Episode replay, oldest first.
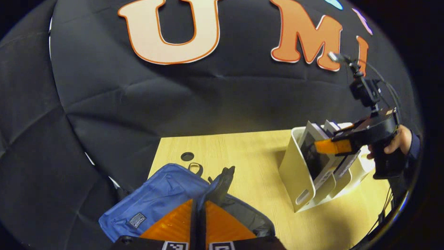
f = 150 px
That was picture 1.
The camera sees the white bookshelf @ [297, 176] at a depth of 0.406 m.
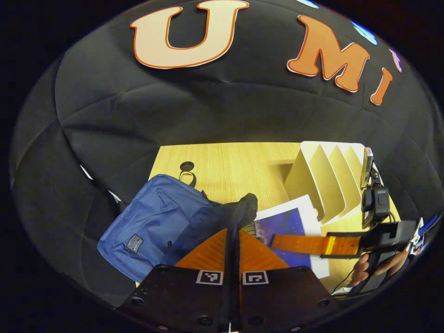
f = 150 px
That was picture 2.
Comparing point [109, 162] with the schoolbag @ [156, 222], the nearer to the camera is the schoolbag @ [156, 222].
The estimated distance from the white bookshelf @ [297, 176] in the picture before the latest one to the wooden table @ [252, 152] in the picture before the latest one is 0.239 m.
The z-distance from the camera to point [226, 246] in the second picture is 0.102 m.
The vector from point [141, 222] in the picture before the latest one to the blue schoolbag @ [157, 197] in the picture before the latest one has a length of 0.088 m.
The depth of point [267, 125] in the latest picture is 0.549 m.
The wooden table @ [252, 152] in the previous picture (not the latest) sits 0.612 m from the camera.
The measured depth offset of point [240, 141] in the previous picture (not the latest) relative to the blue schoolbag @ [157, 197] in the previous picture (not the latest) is 0.348 m.
